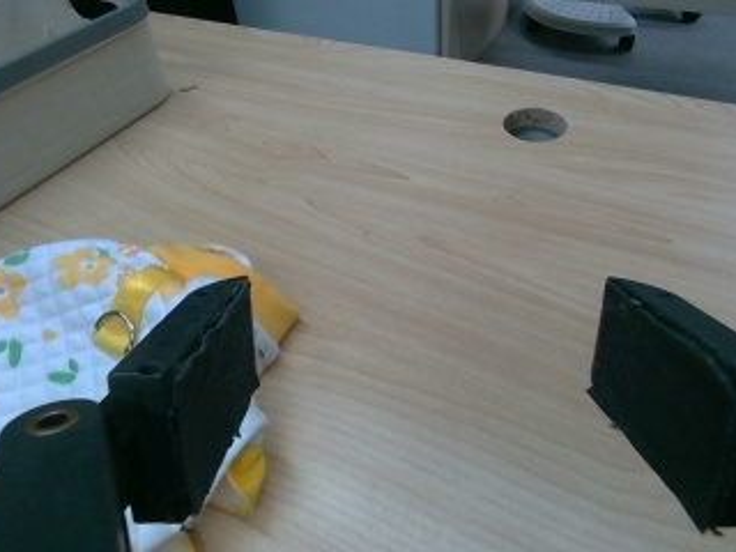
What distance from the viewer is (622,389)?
0.086 m

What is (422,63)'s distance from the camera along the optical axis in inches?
19.05

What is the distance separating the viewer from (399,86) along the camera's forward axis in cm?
45.7

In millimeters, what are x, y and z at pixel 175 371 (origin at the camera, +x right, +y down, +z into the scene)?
(-25, 13, 67)

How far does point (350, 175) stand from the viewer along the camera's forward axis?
371 mm

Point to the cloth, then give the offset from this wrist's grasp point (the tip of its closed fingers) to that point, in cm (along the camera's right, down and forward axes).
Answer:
(21, 304), offset (-18.5, 0.8, 14.1)

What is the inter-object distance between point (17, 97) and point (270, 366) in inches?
11.06

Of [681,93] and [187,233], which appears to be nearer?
[187,233]

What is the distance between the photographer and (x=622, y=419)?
0.086 meters

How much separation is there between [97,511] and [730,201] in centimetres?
38.0

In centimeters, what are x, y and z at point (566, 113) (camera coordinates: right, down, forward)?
(16.2, -13.2, 40.0)

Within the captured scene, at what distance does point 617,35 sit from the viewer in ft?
5.155

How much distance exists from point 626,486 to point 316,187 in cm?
26.5

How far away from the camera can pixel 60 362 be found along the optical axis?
0.784ft

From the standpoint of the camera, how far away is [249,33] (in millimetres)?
577

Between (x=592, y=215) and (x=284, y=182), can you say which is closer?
(x=592, y=215)

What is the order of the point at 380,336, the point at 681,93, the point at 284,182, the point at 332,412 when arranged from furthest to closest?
the point at 681,93 → the point at 284,182 → the point at 380,336 → the point at 332,412
